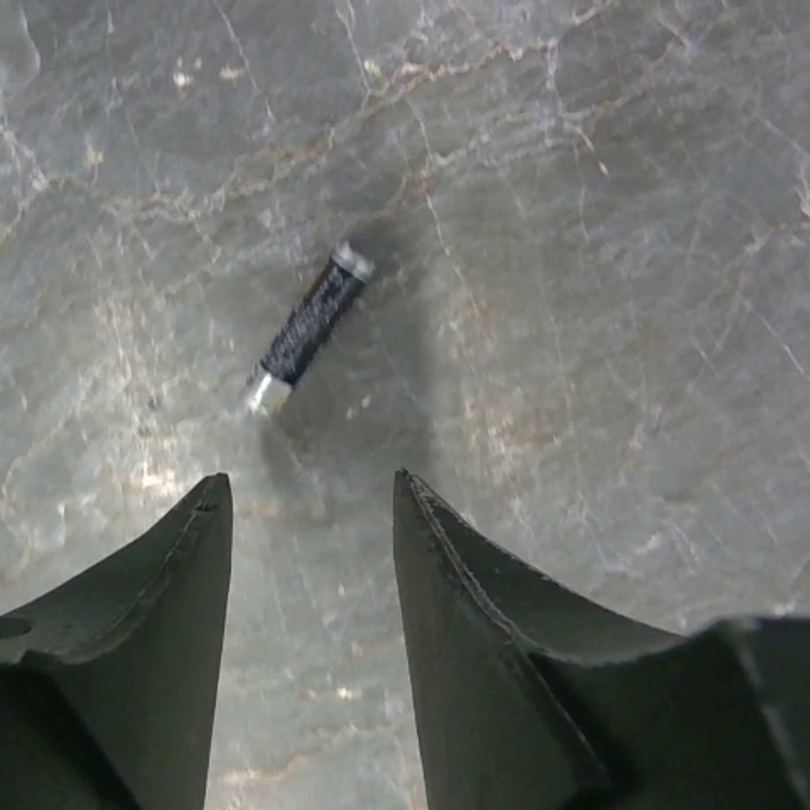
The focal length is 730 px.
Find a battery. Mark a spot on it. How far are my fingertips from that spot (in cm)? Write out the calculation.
Where the fingertips would meet: at (311, 491), depth ≈ 14.9 cm
Battery: at (345, 277), depth ≈ 15.8 cm
Forward = object depth − fingertip depth = 15.8 − 14.9 = 0.9 cm
Right of the fingertips ≈ 0.7 cm
Down from the fingertips ≈ -4.5 cm
Total distance = √(forward² + right² + down²) = √(0.9² + 0.7² + (-4.5)²) = 4.6 cm
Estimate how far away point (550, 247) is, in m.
0.16
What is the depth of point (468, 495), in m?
0.18
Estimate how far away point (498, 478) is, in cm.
17.5
